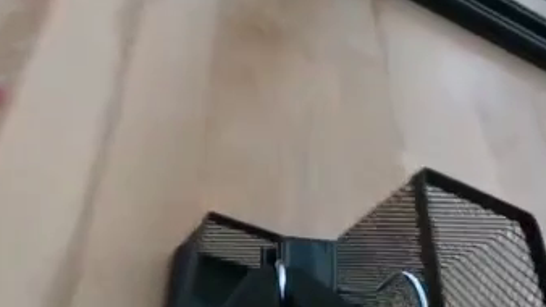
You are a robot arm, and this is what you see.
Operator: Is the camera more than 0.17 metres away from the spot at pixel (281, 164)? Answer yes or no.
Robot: yes
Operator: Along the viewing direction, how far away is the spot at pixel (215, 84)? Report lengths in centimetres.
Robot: About 30.4 centimetres from the camera.
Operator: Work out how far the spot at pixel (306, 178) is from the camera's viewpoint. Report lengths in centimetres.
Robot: Roughly 29.7 centimetres.
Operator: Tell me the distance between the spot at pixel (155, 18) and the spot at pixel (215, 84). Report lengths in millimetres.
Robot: Around 54 millimetres.
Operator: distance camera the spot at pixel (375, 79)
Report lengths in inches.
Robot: 15.6 inches from the camera.
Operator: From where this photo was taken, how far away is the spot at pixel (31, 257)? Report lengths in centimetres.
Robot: About 19.1 centimetres from the camera.
